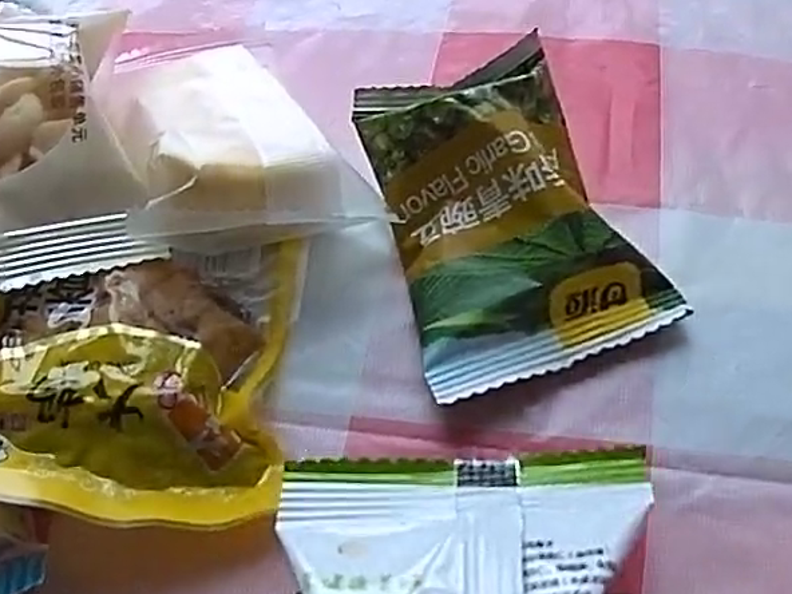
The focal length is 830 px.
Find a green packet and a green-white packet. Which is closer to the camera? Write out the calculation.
Green packet: pixel (517, 274), depth ≈ 14.9 cm
Green-white packet: pixel (450, 583), depth ≈ 11.1 cm
Depths: 11.1 < 14.9
Answer: green-white packet
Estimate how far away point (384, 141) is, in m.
0.160
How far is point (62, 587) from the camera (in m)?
0.139
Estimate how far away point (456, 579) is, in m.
0.111
